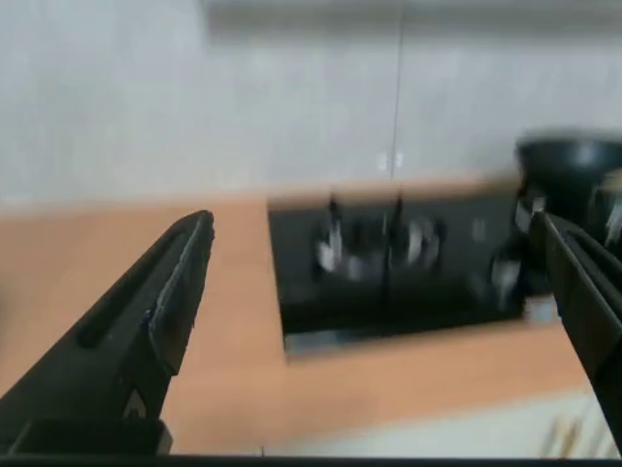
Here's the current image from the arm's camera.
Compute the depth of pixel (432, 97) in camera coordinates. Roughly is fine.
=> 36 inches
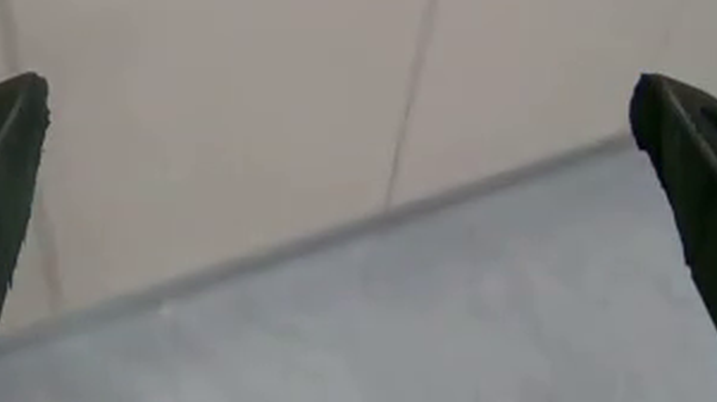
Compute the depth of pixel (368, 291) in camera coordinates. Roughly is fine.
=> 41 inches
